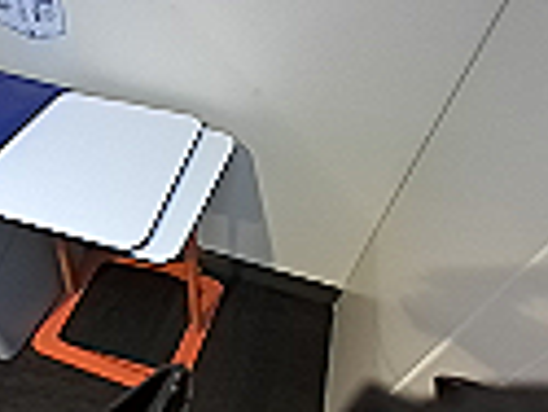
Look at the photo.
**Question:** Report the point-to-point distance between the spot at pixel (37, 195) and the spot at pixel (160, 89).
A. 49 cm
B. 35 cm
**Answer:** A

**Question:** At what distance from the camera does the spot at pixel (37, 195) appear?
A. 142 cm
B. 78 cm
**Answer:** B

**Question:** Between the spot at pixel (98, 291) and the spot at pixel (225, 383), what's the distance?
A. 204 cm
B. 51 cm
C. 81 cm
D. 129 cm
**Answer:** B

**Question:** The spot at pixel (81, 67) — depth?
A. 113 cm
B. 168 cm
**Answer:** A

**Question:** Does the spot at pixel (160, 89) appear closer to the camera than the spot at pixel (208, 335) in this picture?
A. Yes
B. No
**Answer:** A

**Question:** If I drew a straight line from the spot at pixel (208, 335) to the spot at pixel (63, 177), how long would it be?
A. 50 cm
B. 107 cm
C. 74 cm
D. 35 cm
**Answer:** C

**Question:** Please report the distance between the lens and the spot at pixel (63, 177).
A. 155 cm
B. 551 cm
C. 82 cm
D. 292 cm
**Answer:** C

